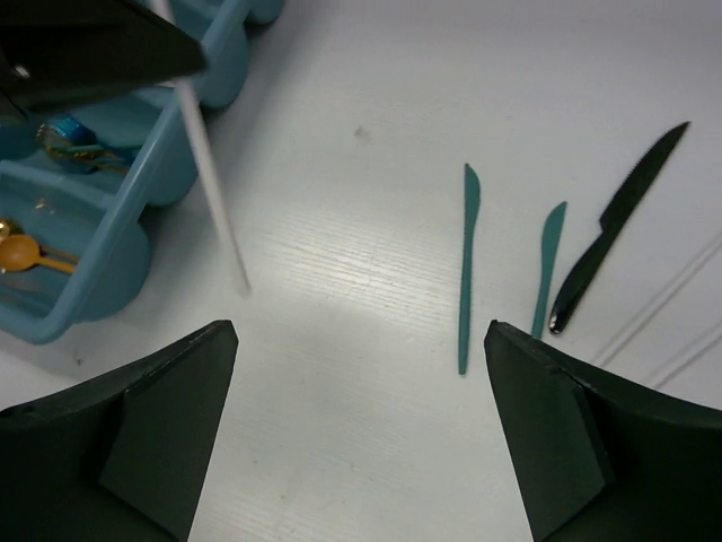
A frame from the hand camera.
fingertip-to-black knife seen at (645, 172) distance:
0.33 m
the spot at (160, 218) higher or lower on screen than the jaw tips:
higher
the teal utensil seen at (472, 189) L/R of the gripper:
right
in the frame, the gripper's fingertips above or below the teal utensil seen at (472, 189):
below
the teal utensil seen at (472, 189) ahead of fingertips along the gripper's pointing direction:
0.23 m
